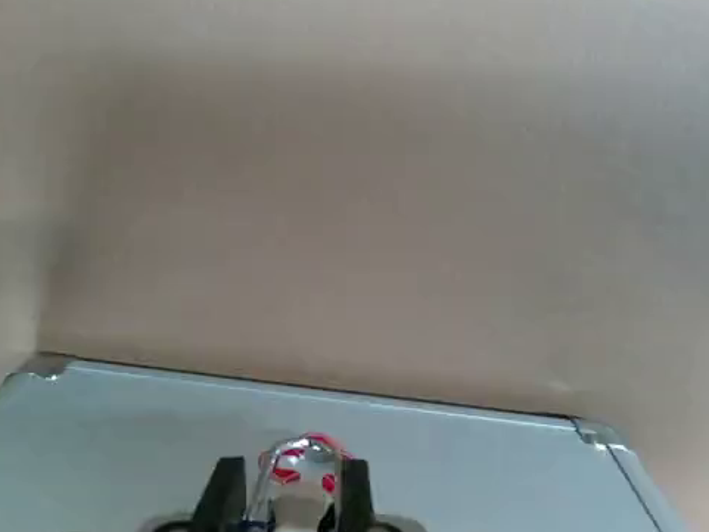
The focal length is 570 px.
Any idea how far point (x=562, y=155) is from point (x=98, y=316)? I need it in centimetres. A rough figure will do. Number only.
Answer:
19
Give the 3D distance separating point (x=100, y=403) and point (x=80, y=450). I need it in centimetres. A rough figure will do. Number only.
Answer:
3
Say the depth of point (x=146, y=431). I need it in centimetres. A rough figure will do. Number only.
Answer:
19
How far into the scene is point (x=562, y=155), counting from the camera? I need it in centimetres. A rough figure will do. Number only.
Answer:
20
